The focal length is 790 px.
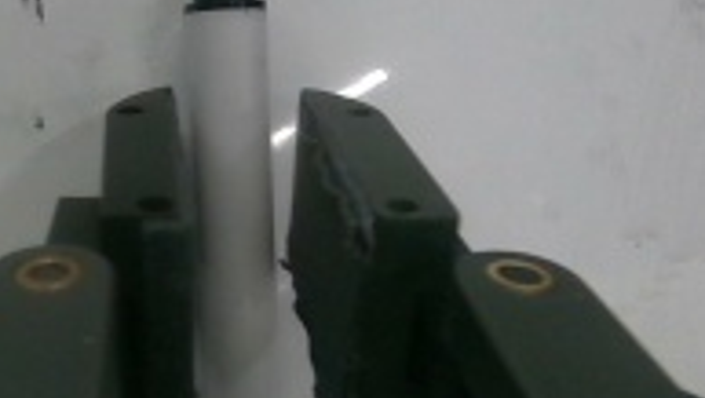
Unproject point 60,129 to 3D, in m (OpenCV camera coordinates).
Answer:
(-0.037, -0.009, 0.095)

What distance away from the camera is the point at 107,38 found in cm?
9.7

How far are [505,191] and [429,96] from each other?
0.021 metres

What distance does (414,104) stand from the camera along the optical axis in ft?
0.401

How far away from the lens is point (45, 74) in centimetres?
9.3

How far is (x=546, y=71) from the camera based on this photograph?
134 mm

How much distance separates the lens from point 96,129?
98 mm

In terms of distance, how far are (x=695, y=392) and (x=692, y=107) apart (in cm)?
5.3

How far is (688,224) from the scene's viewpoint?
155mm

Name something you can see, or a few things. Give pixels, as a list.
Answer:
- white marker [228, 250]

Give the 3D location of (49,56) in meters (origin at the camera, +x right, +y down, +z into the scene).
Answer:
(-0.037, -0.018, 0.094)

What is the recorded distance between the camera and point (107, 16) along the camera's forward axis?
0.318 feet

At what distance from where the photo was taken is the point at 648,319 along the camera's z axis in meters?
0.153
